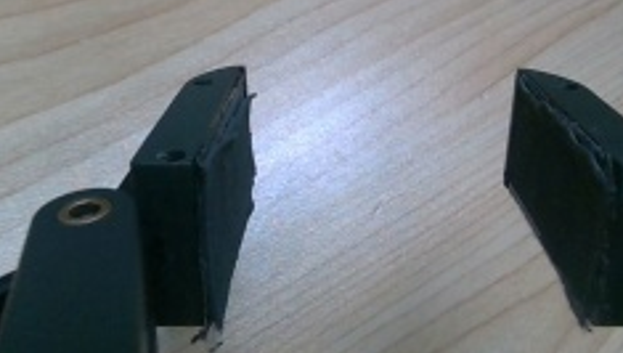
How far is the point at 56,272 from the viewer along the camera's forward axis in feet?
0.217

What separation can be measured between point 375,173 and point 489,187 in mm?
31

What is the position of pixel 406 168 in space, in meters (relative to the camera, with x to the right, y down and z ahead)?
(0.024, -0.002, 0.145)

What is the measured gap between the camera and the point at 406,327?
0.129m

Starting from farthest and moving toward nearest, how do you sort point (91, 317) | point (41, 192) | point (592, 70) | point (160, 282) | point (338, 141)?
point (592, 70)
point (338, 141)
point (41, 192)
point (160, 282)
point (91, 317)

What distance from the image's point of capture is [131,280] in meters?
0.065

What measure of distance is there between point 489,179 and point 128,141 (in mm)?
90

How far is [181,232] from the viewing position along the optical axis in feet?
0.265

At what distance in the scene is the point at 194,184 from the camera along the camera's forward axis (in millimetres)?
78

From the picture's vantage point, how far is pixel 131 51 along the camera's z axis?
14.0 cm

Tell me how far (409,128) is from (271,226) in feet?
0.151

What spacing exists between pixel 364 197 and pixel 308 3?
5.9 centimetres

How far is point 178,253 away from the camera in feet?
0.269

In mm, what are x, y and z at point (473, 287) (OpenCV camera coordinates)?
(38, 26, 136)

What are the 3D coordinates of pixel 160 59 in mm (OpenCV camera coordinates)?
(-37, -29, 141)

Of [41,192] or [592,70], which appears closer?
[41,192]

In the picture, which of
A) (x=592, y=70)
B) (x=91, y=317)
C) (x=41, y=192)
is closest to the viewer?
(x=91, y=317)

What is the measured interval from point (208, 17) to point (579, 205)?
0.105 m

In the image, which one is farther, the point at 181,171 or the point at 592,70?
the point at 592,70

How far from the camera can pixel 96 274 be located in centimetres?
6.6

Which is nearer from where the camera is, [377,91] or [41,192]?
[41,192]

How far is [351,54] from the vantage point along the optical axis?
0.511ft

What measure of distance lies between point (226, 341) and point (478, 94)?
95 mm
